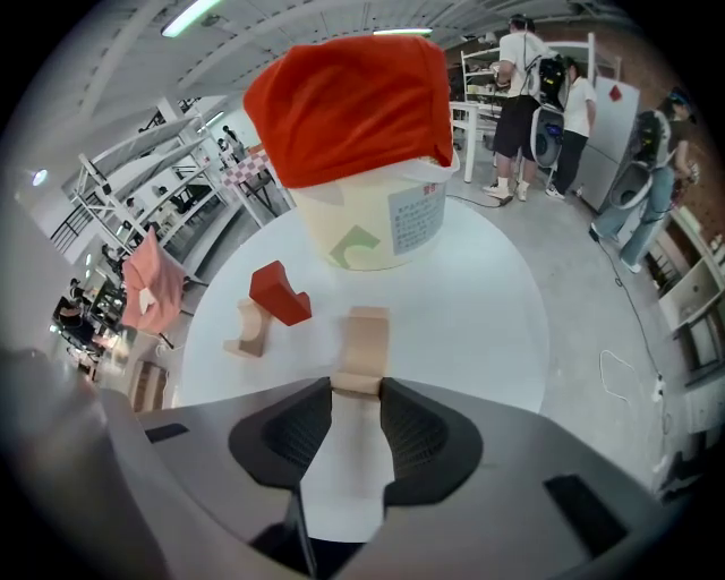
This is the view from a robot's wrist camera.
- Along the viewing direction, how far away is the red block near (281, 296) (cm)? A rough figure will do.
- 13 cm
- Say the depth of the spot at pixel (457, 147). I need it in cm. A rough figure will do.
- 197 cm
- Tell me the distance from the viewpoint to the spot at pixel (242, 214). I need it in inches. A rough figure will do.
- 89 in
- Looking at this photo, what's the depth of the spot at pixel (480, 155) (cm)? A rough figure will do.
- 174 cm
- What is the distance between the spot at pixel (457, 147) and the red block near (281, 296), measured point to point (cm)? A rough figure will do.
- 336 cm
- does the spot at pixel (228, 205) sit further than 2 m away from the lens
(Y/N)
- Y
